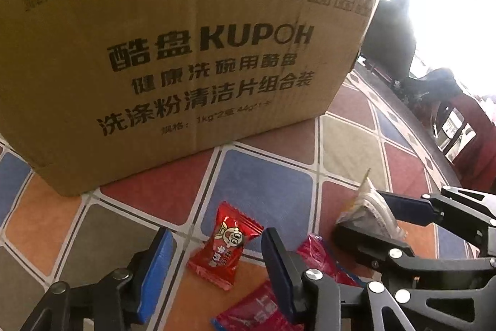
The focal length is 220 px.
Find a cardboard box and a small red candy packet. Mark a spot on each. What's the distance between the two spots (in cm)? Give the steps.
Cardboard box: at (114, 56), depth ≈ 6.9 cm
Small red candy packet: at (214, 263), depth ≈ 11.1 cm
Difference across the image ≈ 10.0 cm
Depth difference = 11.1 − 6.9 = 4.2 cm
Straight-line distance = √(difference across the image² + depth difference²) = √(10.0² + 4.2²) = 10.8 cm
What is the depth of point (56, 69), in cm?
6.0
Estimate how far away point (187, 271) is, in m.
0.117
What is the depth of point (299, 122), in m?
0.180
